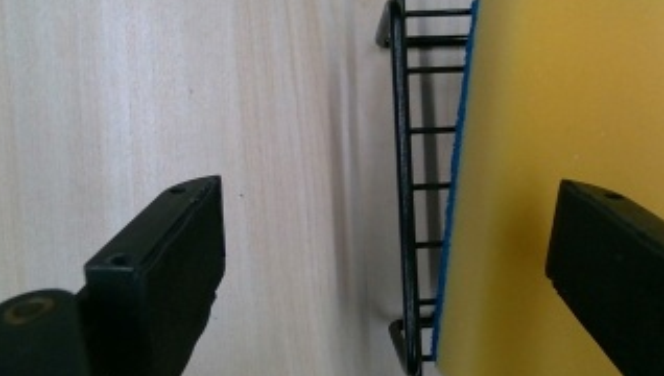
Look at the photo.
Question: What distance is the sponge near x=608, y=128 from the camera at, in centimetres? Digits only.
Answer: 10.7

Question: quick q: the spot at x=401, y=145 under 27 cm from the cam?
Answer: Yes

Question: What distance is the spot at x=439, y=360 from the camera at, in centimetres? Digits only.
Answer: 12.9

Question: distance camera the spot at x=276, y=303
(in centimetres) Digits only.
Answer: 17.3

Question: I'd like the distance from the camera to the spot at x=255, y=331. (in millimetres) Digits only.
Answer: 173

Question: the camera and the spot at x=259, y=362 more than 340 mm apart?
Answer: No

